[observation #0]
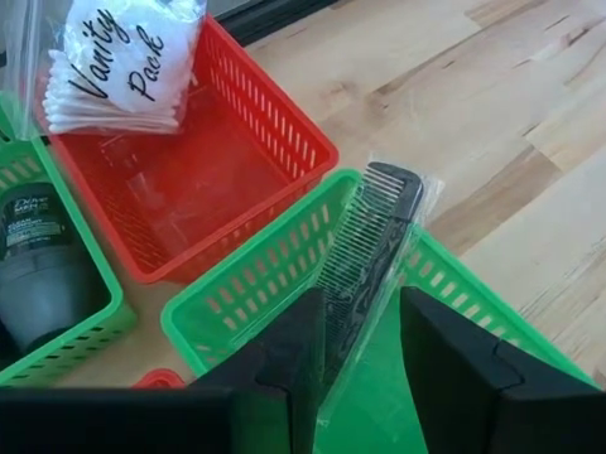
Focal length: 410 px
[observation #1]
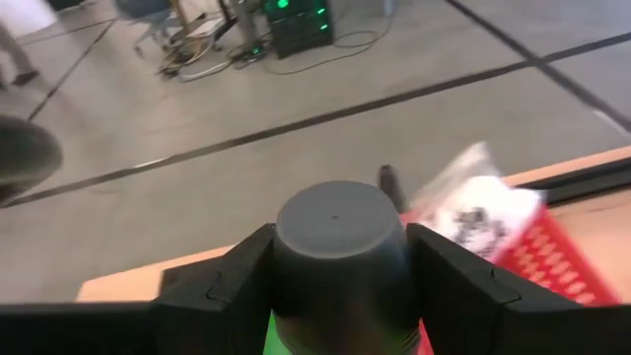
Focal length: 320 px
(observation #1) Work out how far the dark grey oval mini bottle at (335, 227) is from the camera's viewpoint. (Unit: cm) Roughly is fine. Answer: 9
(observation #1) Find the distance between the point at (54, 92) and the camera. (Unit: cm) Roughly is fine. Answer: 326
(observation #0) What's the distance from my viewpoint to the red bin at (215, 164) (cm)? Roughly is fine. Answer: 27
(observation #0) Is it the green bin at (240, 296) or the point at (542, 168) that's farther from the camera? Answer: point at (542, 168)
